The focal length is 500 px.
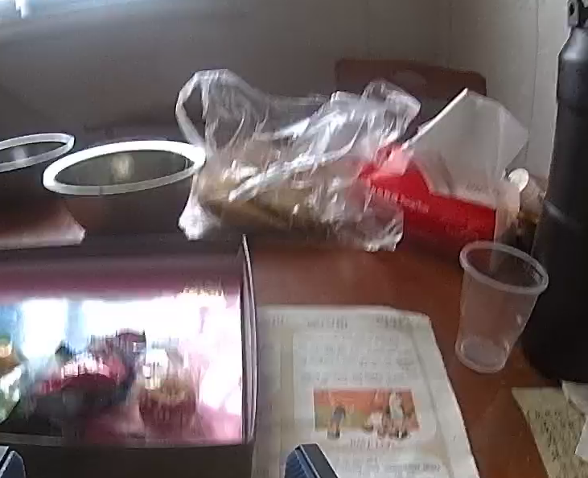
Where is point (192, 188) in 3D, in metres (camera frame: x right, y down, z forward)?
(-0.107, -0.055, 0.524)

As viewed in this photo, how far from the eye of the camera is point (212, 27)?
1.335 metres

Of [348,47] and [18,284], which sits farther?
[348,47]

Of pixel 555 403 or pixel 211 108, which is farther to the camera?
pixel 211 108

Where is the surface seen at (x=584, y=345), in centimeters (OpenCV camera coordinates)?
(22.1, 6.4, 31.7)

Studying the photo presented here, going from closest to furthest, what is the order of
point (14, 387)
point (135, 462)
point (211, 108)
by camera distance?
point (135, 462), point (14, 387), point (211, 108)

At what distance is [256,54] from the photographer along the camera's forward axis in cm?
138.2

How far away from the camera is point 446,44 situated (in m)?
1.415

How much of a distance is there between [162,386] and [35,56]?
138.9 cm

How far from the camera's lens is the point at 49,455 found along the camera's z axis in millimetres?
203

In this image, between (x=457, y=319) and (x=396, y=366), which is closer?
(x=396, y=366)

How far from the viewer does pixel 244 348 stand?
12.70 inches

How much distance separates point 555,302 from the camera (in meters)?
0.325

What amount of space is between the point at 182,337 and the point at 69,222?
29.4 centimetres

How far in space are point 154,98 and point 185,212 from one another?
957 millimetres

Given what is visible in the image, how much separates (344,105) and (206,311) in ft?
0.602

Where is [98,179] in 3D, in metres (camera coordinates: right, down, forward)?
(-0.225, -0.074, 0.547)

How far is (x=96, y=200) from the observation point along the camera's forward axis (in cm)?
44.6

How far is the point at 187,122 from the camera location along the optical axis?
1.507 feet

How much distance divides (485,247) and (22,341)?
1.144ft

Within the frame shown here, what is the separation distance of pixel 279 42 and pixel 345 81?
0.918 ft

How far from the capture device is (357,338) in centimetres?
36.1

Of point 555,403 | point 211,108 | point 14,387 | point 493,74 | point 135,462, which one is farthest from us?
point 493,74
